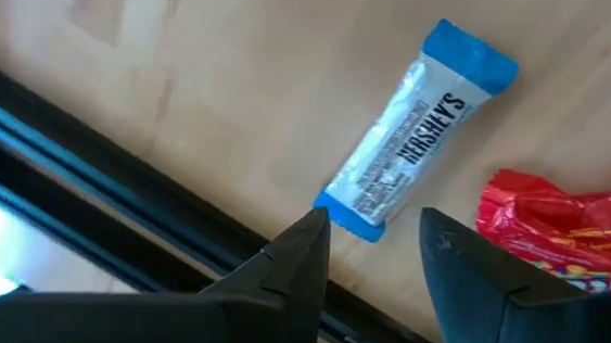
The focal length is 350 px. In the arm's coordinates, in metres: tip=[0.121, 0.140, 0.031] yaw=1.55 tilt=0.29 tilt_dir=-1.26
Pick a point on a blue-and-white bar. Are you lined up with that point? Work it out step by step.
Blue-and-white bar: pixel (415, 129)
Spot straight below the gripper: (395, 176)
Gap right in the picture ≈ 0.007 m
Gap up in the picture ≈ 0.020 m
Picture right, in the arm's axes = (cos(yaw), sin(yaw)) = (cos(1.55), sin(1.55)) = (0.021, 1.000)
Picture up, in the arm's axes = (-sin(yaw), cos(yaw)) = (-1.000, 0.021)
Move = gap right · picture right + gap up · picture up = 0.007 · (0.021, 1.000) + 0.020 · (-1.000, 0.021) = (-0.020, 0.007) m
Target = tip + move = (0.121, 0.140) + (-0.020, 0.007) = (0.101, 0.147) m
Distance to move = √((-0.020)² + 0.007²) = 0.021 m
Lined up (within 0.02 m)? 0.021 ≥ 0.02, so no
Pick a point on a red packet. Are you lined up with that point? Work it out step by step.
Red packet: pixel (589, 226)
Spot straight below the gripper: (395, 176)
Gap right in the picture ≈ 0.070 m
Gap up in the picture ≈ -0.009 m
Picture right, in the arm's axes = (cos(yaw), sin(yaw)) = (cos(1.55), sin(1.55)) = (0.021, 1.000)
Picture up, in the arm's axes = (-sin(yaw), cos(yaw)) = (-1.000, 0.021)
Move = gap right · picture right + gap up · picture up = 0.070 · (0.021, 1.000) + (-0.009) · (-1.000, 0.021) = (0.010, 0.070) m
Target = tip + move = (0.121, 0.140) + (0.010, 0.070) = (0.131, 0.210) m
Distance to move = √(0.010² + 0.070²) = 0.071 m
Lined up (within 0.02 m)? 0.071 ≥ 0.02, so no
